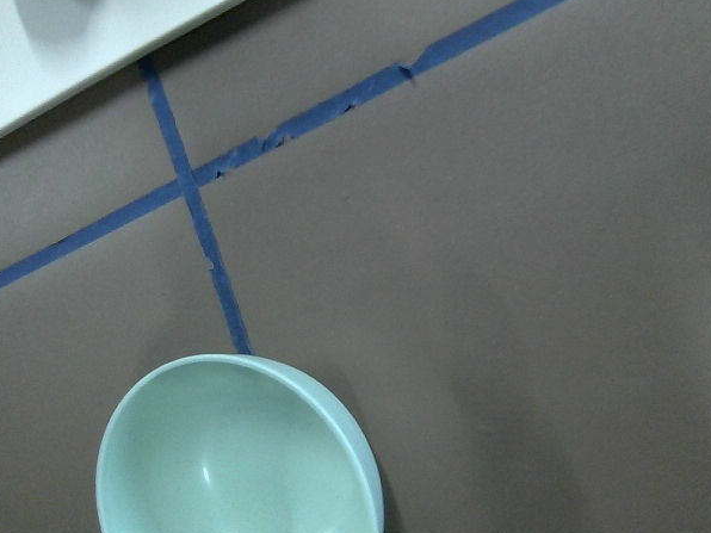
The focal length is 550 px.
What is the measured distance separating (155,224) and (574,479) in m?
0.24

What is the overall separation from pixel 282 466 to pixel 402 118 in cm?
17.6

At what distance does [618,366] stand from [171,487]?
21.8 centimetres

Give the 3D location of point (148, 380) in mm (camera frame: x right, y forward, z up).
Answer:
(-92, 246, -51)

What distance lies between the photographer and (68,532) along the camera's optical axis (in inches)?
13.24

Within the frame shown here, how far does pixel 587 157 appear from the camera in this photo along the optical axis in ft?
0.74

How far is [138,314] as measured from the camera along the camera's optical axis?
309mm

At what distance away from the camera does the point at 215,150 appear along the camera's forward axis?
286mm

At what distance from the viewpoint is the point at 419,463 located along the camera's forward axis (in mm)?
257

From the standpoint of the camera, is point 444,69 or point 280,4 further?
point 280,4

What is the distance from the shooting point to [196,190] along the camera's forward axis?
0.29m

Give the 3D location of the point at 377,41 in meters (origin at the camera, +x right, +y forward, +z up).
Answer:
(0.010, 0.254, 0.104)

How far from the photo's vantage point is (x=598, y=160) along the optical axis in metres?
0.23

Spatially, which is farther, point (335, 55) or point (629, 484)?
point (335, 55)

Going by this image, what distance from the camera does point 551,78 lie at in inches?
9.02

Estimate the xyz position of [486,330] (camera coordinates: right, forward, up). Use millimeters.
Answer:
(58, 243, -28)

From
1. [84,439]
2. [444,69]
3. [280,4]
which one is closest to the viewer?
[444,69]

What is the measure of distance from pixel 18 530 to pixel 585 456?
346mm

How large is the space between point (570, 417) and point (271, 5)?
237 mm

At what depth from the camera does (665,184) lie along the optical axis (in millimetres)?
217

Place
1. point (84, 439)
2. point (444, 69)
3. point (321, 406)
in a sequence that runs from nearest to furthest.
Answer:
point (321, 406) < point (444, 69) < point (84, 439)

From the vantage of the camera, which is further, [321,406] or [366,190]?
[366,190]

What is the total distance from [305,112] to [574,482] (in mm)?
206
